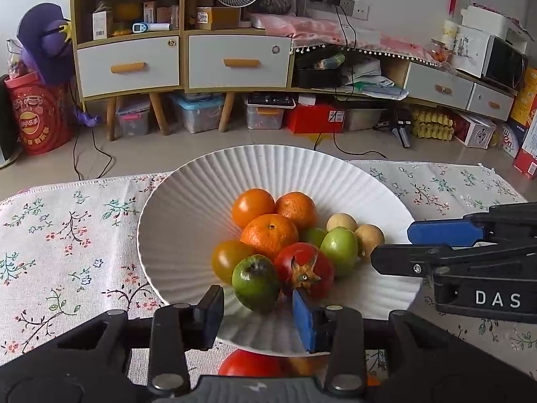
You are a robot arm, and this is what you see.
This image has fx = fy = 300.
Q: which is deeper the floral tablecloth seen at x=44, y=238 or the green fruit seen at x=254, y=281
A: floral tablecloth
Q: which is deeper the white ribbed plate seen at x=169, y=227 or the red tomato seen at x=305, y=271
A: white ribbed plate
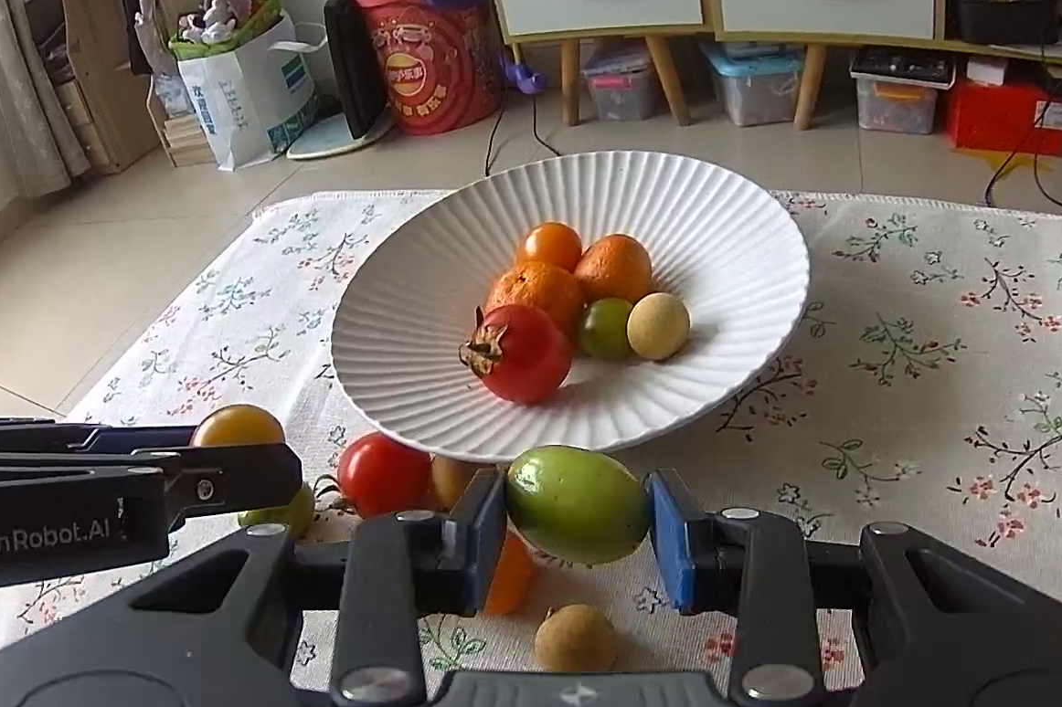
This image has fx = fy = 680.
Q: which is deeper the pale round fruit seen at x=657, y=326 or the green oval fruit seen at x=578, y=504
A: pale round fruit
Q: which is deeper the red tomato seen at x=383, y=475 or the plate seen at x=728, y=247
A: plate
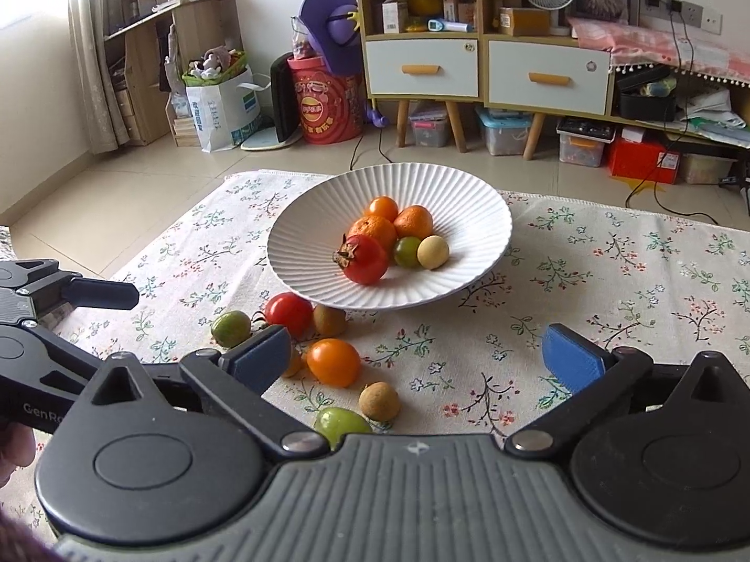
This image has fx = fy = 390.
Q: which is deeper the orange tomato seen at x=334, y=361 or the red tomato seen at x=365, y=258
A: red tomato
